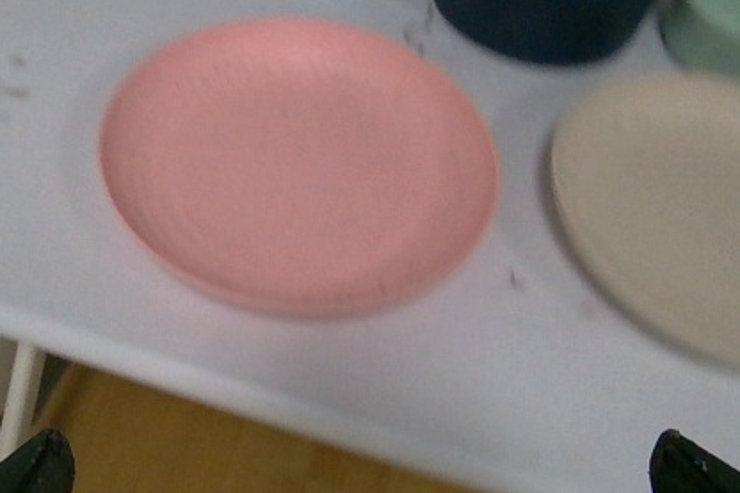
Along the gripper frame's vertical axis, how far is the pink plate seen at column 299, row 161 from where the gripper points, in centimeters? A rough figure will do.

down by 8 cm

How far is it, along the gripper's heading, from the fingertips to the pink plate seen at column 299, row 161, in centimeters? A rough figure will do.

34 cm

